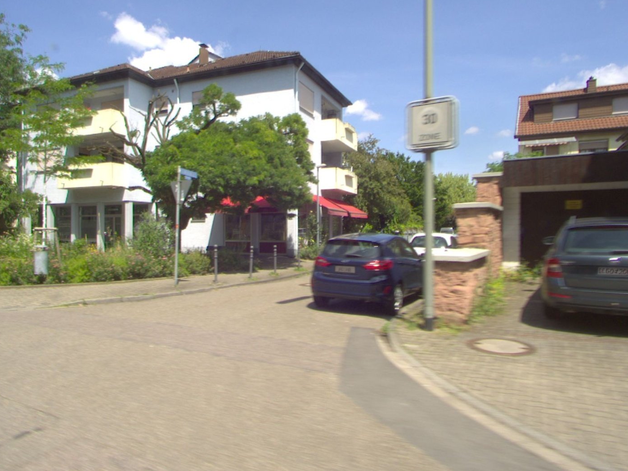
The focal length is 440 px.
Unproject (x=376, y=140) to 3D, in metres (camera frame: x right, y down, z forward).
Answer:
(4.53, -6.77, 32.99)

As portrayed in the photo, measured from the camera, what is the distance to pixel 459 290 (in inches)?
270

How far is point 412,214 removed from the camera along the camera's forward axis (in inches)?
1902

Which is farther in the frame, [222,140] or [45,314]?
[222,140]

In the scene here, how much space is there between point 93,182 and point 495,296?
2157 cm

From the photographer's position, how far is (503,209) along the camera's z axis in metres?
11.1

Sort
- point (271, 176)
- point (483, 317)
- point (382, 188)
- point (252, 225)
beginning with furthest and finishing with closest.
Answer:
point (382, 188) > point (252, 225) > point (271, 176) > point (483, 317)

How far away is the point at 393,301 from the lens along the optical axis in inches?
321

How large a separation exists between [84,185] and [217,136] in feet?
40.3

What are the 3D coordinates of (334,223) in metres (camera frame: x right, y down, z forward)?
(1.29, -0.77, 29.16)

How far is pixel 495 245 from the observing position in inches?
401

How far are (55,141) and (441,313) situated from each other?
11915 mm

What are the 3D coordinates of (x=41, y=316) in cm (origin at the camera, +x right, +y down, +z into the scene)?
(-496, 141, 766)

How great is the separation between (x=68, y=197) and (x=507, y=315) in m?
25.5

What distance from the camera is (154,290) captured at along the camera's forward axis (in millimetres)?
10589

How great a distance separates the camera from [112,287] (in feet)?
35.9

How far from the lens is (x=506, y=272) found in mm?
10515

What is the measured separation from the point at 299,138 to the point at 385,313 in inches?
447

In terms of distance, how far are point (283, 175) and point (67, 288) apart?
8454 mm

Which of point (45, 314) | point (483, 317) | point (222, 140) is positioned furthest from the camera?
point (222, 140)

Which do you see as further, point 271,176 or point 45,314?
point 271,176

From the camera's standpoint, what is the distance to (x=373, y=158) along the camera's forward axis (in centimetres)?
2995

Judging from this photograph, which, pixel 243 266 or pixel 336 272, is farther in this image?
pixel 243 266
